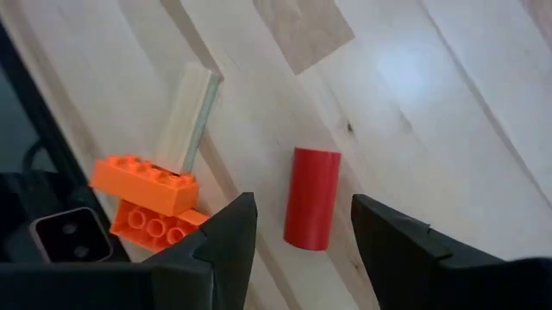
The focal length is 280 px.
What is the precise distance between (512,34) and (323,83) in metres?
0.112

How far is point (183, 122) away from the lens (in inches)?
7.79

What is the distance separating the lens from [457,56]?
0.555 feet

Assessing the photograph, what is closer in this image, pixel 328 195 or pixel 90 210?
pixel 328 195

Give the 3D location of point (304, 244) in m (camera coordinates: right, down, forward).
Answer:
(0.015, 0.053, 0.166)

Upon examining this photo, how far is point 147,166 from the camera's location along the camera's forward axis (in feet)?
0.649

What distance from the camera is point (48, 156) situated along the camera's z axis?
231mm

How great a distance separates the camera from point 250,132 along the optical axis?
199mm

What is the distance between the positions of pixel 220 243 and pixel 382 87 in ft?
0.502

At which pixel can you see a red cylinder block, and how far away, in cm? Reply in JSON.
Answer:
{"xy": [311, 198], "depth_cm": 16.4}

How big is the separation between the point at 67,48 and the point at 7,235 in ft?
0.486

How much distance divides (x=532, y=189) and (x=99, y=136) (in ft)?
1.001

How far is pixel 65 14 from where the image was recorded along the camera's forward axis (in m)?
0.226

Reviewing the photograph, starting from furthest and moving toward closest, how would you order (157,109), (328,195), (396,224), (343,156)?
(157,109) > (343,156) > (328,195) > (396,224)

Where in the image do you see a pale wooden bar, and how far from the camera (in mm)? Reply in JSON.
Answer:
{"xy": [191, 109], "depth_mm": 197}

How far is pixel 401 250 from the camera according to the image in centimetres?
7.0

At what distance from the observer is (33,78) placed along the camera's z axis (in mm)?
236

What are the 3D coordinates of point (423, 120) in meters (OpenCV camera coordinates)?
(0.090, -0.023, 0.175)

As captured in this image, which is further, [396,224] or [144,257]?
[144,257]
